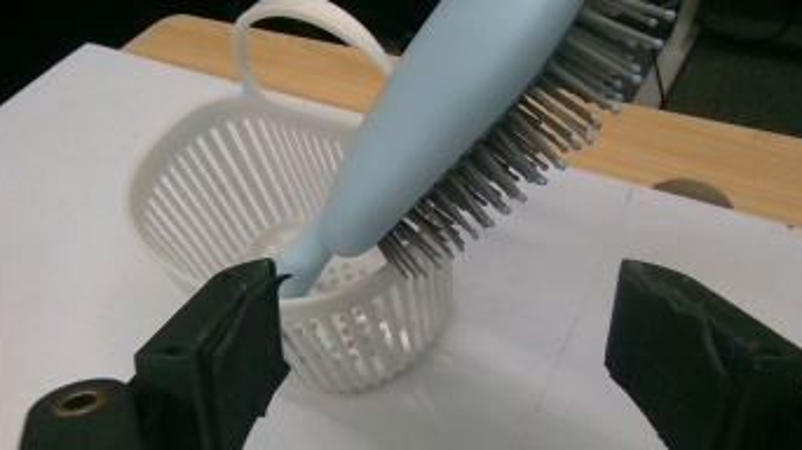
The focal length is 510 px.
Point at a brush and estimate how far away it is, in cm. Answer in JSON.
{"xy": [479, 116], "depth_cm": 10.6}
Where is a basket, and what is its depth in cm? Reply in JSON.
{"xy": [230, 179], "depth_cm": 26.4}
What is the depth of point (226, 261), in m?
0.277
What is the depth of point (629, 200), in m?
0.291
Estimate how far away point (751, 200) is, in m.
0.304
